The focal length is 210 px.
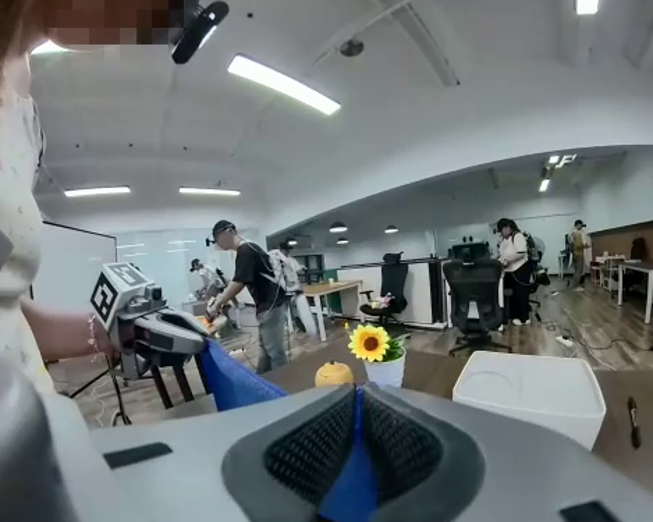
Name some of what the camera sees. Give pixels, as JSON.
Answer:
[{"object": "blue towel", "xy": [352, 476]}]

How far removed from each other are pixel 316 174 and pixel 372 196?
4.569ft

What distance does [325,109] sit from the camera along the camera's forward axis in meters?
2.096

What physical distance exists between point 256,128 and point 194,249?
3.020m

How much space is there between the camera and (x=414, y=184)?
8.955 ft

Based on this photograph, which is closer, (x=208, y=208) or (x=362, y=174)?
(x=362, y=174)

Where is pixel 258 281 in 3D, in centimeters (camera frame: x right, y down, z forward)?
(-50.6, 14.9, 154.5)

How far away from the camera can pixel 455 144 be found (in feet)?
7.117

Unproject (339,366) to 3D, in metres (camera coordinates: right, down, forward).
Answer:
(0.026, 0.268, 0.495)

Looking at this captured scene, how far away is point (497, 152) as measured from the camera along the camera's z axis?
1.816 meters

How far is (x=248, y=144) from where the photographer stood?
380.6 centimetres

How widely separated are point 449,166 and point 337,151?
2.012m

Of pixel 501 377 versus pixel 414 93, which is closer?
pixel 501 377

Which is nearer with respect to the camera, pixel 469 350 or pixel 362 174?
pixel 469 350

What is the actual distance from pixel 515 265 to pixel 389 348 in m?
2.800

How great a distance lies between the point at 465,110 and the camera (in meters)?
2.005

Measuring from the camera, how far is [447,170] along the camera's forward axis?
229.8cm

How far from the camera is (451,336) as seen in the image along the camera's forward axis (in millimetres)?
2212
